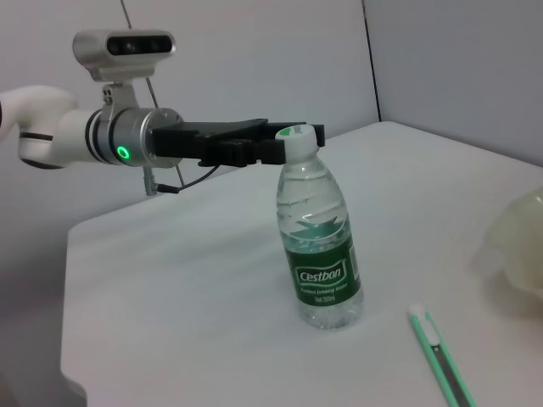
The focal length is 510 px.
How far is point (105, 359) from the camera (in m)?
0.490
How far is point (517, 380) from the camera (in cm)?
35.9
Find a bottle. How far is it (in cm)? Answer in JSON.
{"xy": [311, 208], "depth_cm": 40.2}
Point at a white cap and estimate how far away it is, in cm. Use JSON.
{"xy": [299, 137], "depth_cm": 38.6}
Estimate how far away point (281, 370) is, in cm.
42.1
